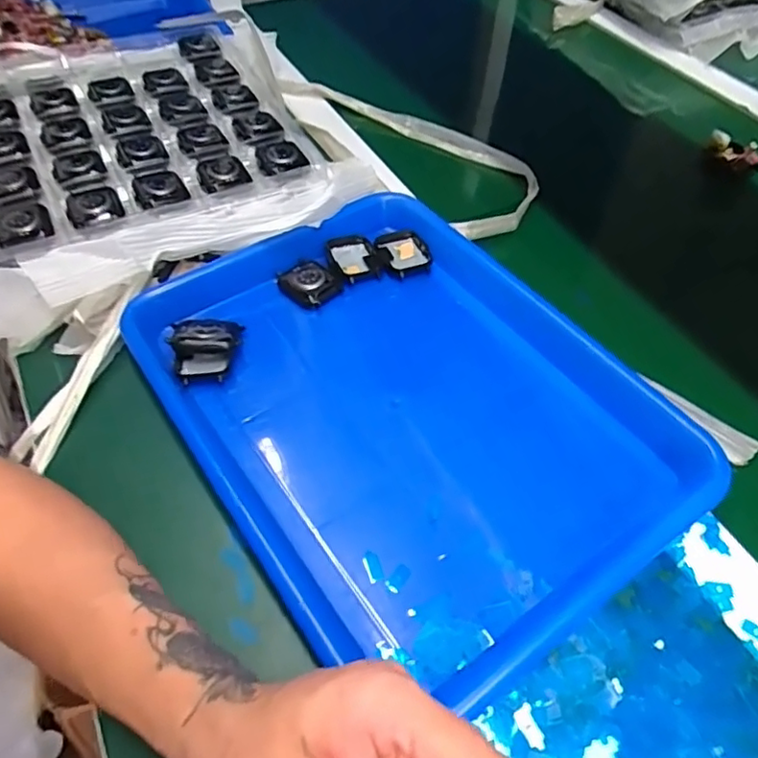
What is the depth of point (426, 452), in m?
0.369
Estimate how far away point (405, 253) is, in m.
0.481
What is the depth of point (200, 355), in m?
0.406
